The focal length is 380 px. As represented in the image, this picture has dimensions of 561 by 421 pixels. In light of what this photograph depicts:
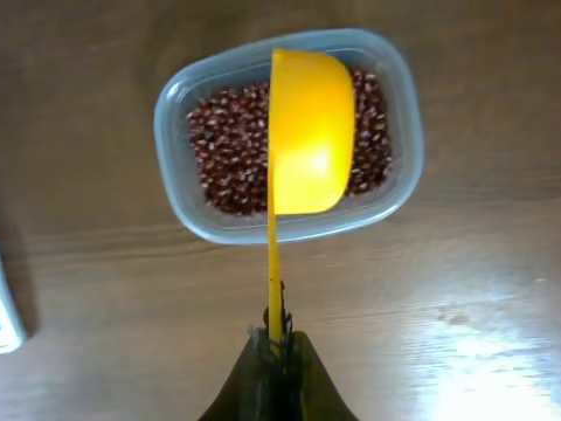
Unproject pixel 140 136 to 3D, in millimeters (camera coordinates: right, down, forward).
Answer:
(-116, -62, 317)

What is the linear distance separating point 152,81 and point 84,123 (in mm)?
70

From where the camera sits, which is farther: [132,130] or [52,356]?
[52,356]

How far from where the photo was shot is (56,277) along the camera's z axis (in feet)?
1.130

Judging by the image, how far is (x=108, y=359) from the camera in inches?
13.81

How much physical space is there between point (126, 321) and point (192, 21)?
0.859ft

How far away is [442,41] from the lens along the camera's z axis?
28.0cm

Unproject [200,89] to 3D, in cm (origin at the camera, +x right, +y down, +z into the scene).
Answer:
(-5.2, -7.8, 24.5)

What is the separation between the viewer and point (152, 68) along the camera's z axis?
1.009 ft

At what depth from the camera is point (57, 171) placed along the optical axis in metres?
0.330

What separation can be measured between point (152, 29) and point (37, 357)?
0.316m

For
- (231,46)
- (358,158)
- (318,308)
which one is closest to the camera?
(358,158)

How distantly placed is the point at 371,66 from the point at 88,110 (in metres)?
0.233

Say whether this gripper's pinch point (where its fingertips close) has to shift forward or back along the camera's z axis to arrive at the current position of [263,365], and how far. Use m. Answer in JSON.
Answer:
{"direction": "back", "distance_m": 0.022}

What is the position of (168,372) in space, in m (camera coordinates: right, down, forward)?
(-0.101, 0.147, 0.346)

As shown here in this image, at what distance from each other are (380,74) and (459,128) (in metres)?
0.093

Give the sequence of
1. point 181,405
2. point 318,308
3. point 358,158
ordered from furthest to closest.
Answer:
point 181,405 > point 318,308 > point 358,158

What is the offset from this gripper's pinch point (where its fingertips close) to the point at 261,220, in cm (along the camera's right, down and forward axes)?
(-1.5, -2.8, 17.5)

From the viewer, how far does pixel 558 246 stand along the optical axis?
0.953 ft

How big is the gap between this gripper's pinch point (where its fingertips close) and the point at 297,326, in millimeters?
239

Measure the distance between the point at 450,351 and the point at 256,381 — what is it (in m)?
0.299

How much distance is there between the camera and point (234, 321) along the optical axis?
331mm

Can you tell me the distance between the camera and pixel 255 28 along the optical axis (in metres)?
0.294

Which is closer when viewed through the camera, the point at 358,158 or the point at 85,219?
the point at 358,158

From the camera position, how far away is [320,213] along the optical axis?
24.4 centimetres

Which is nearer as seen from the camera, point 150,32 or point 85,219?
point 150,32

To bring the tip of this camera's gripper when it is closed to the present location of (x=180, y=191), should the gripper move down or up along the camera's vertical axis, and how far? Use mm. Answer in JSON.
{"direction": "up", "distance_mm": 47}
